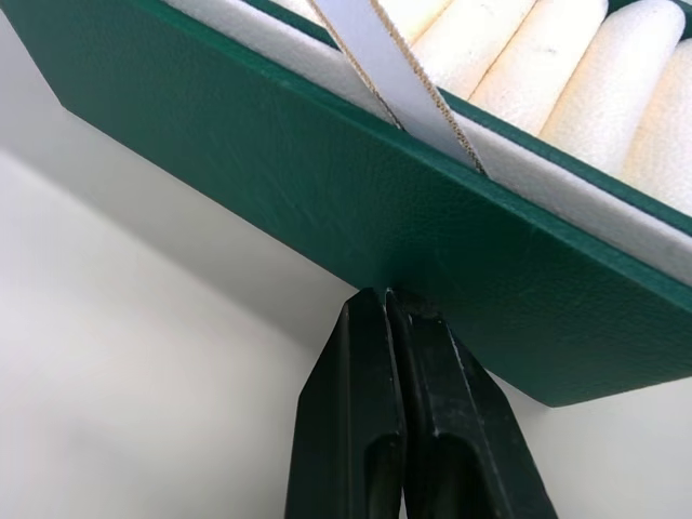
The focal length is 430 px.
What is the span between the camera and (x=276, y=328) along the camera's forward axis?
0.105 meters

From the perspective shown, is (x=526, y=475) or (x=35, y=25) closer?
(x=526, y=475)

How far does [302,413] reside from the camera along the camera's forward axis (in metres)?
0.064

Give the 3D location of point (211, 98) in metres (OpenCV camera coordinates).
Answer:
(-0.025, -0.029, 0.078)

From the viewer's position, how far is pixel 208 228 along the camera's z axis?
11.5cm

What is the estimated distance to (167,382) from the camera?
0.096 meters

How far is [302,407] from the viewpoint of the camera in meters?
0.065

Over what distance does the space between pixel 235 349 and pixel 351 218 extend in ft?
0.144

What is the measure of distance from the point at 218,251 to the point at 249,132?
0.138 ft

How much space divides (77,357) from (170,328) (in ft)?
0.069

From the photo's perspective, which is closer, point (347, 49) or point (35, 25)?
point (347, 49)

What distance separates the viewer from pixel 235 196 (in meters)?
0.108

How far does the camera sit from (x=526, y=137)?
61mm

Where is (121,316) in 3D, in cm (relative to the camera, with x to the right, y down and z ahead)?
(-5.4, 1.4, 10.2)

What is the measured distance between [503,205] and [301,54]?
0.038 meters

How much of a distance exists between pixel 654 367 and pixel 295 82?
0.249 ft

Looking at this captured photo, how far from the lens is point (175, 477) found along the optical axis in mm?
87

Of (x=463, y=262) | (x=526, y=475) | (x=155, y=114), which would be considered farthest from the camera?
(x=155, y=114)

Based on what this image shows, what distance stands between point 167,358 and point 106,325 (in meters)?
0.017

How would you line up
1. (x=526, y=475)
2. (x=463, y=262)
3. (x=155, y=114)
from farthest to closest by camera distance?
(x=155, y=114)
(x=463, y=262)
(x=526, y=475)

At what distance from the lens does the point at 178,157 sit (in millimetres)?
108

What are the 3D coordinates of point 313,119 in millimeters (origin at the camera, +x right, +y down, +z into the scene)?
(-5, -22, 68)

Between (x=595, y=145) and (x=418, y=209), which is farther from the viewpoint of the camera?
(x=595, y=145)
